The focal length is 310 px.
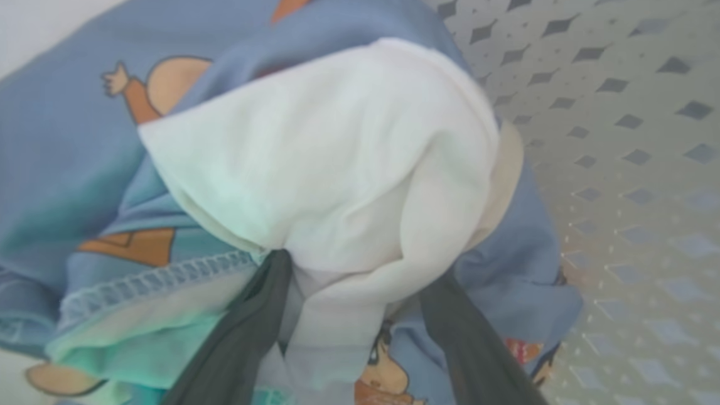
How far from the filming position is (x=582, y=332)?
0.302ft

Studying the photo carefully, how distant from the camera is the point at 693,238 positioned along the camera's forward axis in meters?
0.067

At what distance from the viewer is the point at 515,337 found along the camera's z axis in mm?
98

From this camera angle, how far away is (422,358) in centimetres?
10.2

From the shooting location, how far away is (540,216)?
9.9cm

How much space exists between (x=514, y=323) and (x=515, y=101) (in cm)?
7.0

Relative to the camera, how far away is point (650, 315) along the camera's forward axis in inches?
2.96

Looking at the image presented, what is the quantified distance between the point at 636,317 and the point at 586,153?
46mm

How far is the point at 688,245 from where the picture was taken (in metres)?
0.068

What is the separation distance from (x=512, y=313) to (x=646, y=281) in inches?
1.44

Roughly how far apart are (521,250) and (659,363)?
0.139 ft

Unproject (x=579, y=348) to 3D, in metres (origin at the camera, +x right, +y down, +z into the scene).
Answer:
(0.068, 0.045, 0.093)

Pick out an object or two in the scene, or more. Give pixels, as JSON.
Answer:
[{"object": "perforated basket wall", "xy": [651, 137]}, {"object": "clothes", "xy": [336, 137]}]

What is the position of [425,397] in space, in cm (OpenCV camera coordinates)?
(2.3, 6.7, 10.5)

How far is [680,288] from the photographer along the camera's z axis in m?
0.070
